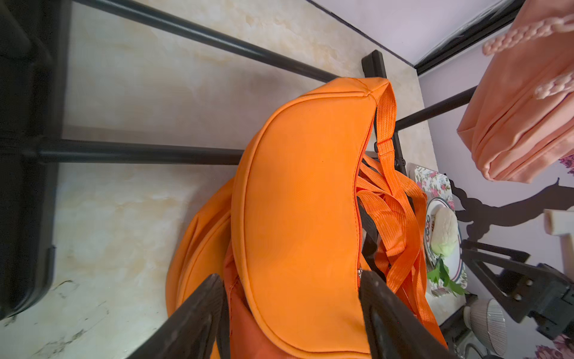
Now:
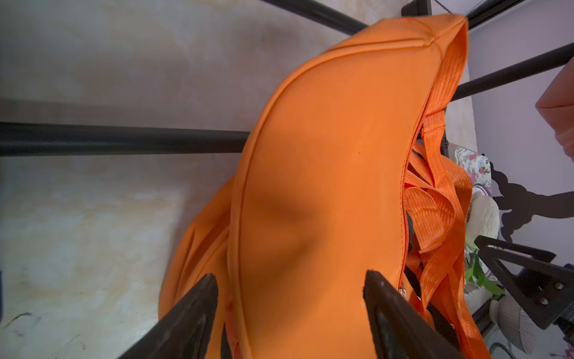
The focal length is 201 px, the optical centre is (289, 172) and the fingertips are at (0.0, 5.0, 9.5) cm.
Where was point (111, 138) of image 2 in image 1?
[141, 151]
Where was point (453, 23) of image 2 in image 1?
[382, 83]
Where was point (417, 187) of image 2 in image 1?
[369, 191]
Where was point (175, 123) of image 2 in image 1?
[184, 143]
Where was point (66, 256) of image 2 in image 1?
[100, 239]
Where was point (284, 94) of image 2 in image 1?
[271, 124]
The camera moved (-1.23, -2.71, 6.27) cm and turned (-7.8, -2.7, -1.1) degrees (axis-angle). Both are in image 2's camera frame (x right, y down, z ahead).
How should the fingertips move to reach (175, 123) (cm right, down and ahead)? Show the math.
In image 1: (184, 143)
Lens distortion: small
Corrected for the turn = (184, 143) rotated by (7.8, 2.7, 1.1) degrees = (194, 113)
Shift in x = 194 − 175 = 19 px
Pixels from centre = 194 − 289 = -95 px
Depth = (focal length × move right − pixels from centre × move ahead) / shift = (201 × (-1.23) − (-95) × 6.27) / 19 = (-247.23 − (-595.65)) / 19 = 348.42 / 19 = 18.3 cm
Right of the camera ≈ -10.3 cm
Down from the camera ≈ -4.2 cm
From the fingertips = (right, down, depth) − fingertips = (-10.3, -4.2, 18.3) − (0.0, 5.0, 9.5) = (-10.3, -9.2, 8.8) cm
Is that point where the fingertips would close? no
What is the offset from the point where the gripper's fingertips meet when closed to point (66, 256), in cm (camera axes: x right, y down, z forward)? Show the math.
In image 1: (100, 239)
Lens distortion: small
Corrected for the turn = (100, 239) rotated by (7.8, 2.7, 1.1) degrees = (122, 204)
Shift in x = 122 − 66 = 56 px
Pixels from centre = 122 − 289 = -167 px
Depth = (focal length × move right − pixels from centre × move ahead) / shift = (201 × (-1.23) − (-167) × 6.27) / 56 = (-247.23 − (-1047.09)) / 56 = 799.86 / 56 = 14.3 cm
Right of the camera ≈ -15.9 cm
Down from the camera ≈ 5.6 cm
From the fingertips = (right, down, depth) − fingertips = (-15.9, 5.6, 14.3) − (0.0, 5.0, 9.5) = (-15.9, 0.6, 4.8) cm
Is that point where the fingertips would close? no
